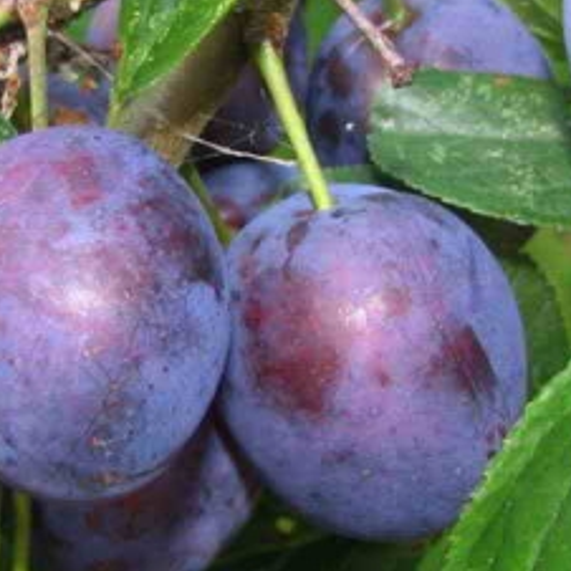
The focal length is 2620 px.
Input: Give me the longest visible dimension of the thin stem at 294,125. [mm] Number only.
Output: 19
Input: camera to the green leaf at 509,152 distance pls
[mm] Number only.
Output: 305
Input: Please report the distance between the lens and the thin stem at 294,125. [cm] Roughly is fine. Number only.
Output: 28
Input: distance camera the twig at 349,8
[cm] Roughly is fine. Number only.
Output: 27
